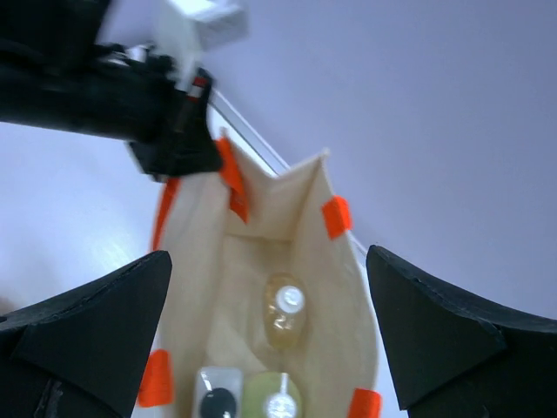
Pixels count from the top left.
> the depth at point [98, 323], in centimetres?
9.6 centimetres
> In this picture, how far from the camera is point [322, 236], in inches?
14.7 inches
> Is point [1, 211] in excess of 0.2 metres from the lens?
yes
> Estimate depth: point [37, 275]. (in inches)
19.1 inches
